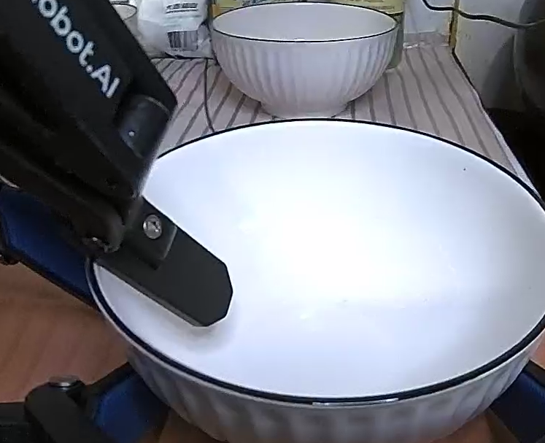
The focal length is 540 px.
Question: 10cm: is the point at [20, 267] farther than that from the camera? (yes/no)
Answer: Yes

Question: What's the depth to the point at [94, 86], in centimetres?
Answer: 7.7cm

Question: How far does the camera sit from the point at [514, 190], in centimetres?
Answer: 13.7cm

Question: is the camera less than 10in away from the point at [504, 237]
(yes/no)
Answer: Yes

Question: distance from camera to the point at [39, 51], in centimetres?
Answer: 6.8cm

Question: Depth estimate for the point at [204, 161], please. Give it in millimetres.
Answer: 161mm

